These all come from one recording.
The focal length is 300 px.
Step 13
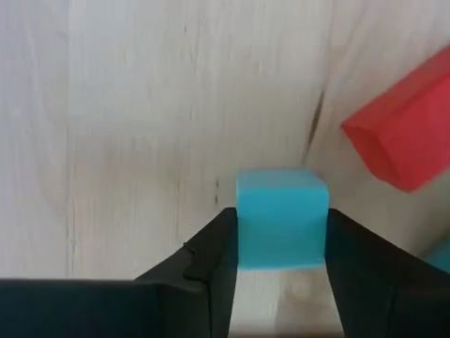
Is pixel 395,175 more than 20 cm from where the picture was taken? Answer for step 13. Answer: no
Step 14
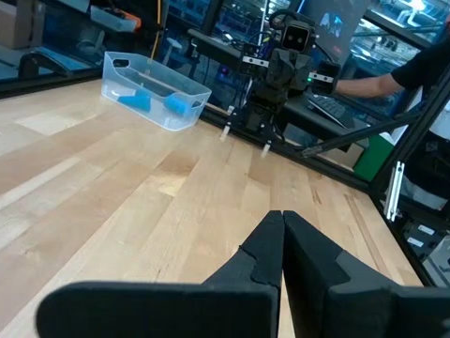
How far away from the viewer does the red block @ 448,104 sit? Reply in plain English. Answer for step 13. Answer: I'd say 9.8 cm.
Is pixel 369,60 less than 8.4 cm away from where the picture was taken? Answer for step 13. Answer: no
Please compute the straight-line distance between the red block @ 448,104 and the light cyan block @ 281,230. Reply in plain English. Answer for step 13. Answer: About 7.3 cm.
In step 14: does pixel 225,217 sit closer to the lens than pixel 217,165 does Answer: yes
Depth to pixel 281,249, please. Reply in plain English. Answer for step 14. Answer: The camera is 7.3 cm from pixel 281,249.
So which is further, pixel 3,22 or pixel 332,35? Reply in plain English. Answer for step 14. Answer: My answer is pixel 3,22.
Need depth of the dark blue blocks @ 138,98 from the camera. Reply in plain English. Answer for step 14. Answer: Its depth is about 62.9 cm.
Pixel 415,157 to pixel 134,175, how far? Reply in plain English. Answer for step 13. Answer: Best guess: 11.2 cm.
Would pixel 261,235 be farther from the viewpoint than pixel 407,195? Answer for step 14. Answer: no
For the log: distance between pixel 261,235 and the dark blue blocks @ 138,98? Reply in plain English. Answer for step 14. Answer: Around 59.8 cm, point to point.
